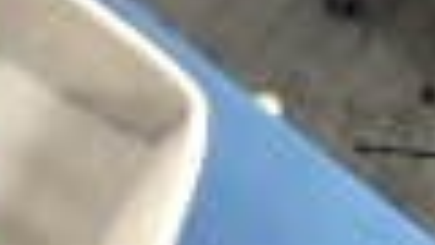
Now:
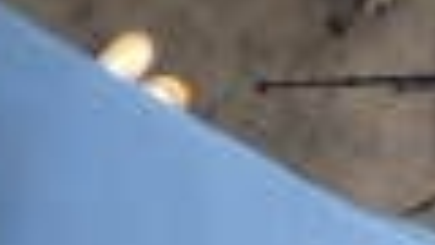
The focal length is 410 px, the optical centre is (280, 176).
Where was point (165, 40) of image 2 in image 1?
[288, 99]
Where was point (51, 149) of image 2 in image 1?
[306, 234]
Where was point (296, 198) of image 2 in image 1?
out of view
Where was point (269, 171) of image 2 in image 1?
out of view
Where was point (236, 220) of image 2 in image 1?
out of view
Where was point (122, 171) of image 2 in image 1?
out of view
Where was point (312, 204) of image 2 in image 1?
out of view
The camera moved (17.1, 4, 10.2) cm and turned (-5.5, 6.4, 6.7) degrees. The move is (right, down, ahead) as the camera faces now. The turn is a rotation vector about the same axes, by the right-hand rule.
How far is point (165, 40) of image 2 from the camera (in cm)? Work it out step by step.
Same point in image 1: (288, 99)
Lens distortion: too large to triangulate
Depth by eye: about 123.8 cm
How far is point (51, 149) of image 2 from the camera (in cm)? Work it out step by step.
Same point in image 1: (306, 234)
Lens distortion: too large to triangulate
Depth by eye: about 30.9 cm
